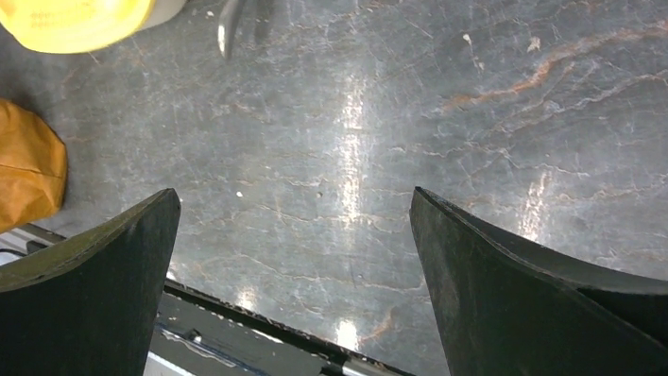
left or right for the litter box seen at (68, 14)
Left.
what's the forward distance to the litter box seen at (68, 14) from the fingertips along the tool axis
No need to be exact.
Estimated 0.30 metres.
